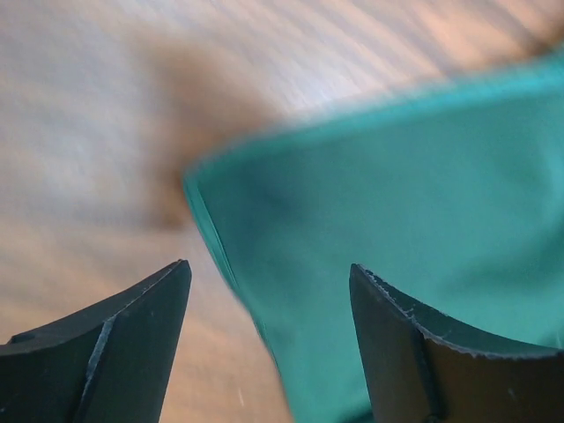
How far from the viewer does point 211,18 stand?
13.2 cm

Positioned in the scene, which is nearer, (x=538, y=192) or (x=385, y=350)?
(x=385, y=350)

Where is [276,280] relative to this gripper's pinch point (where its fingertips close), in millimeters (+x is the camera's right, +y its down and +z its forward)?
(2, 12, 41)

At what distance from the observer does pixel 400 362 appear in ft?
0.28

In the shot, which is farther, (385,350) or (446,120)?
(446,120)

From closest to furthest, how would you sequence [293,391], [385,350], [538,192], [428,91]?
[385,350] < [428,91] < [538,192] < [293,391]

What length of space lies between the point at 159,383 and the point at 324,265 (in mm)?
104

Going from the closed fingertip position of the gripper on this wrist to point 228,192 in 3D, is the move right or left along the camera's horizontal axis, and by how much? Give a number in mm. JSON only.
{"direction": "left", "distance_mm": 20}

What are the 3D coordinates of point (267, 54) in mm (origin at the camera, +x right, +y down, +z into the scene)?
(-8, -66, 141)

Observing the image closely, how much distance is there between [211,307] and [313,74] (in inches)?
5.09

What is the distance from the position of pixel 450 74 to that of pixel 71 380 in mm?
181

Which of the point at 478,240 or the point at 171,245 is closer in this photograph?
the point at 171,245

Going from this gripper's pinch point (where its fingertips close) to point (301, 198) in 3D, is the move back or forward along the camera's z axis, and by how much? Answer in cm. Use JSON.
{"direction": "forward", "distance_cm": 2.4}

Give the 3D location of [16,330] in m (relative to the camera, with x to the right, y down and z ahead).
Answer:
(-0.135, 0.058, 0.169)

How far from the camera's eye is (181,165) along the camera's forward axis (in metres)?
0.15

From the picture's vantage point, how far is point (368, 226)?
18.7cm

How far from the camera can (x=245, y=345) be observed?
0.669 ft

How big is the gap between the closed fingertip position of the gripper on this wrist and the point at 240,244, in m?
0.03

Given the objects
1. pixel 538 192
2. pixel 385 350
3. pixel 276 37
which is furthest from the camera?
pixel 538 192

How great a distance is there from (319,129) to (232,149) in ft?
0.14

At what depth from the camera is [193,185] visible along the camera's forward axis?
15.8 cm

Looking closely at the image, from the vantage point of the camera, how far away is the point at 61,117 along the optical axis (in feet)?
0.44

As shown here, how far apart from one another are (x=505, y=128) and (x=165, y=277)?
0.18m

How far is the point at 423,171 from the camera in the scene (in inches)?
7.08

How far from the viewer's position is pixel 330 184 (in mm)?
172

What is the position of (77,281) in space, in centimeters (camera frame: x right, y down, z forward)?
(-10.2, 3.3, 16.6)

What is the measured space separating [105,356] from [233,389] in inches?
6.26
